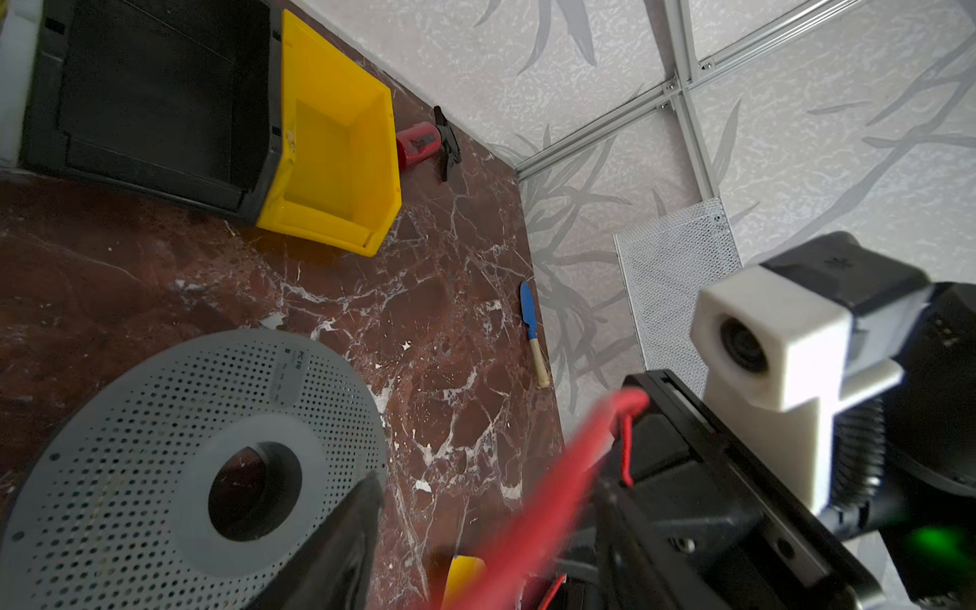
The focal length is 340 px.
The smooth plastic yellow bin at (333, 195) is the goal; which way does the big grey perforated plastic spool at (113, 541) move relative to the camera: farther or closer? farther
Relative to the smooth plastic yellow bin at (333, 195), is the big grey perforated plastic spool at (113, 541) up or down in the image? down
Along the image's horizontal axis, which side of the jaws does the big grey perforated plastic spool at (113, 541) fall on? left
For avoiding the smooth plastic yellow bin at (333, 195), which lateral direction is correct for the gripper? right
